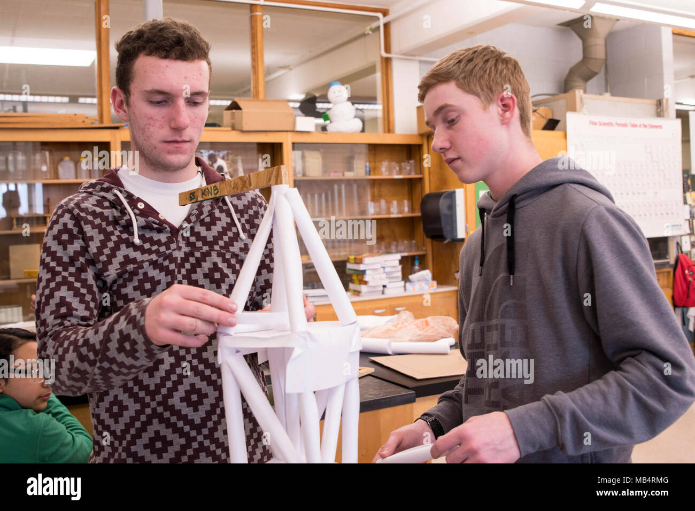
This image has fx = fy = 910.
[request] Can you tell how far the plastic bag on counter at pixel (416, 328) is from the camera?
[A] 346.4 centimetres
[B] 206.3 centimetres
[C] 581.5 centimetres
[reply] [A]
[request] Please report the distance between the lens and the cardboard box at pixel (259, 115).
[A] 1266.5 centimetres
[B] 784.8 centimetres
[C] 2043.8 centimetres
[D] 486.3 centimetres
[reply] [D]
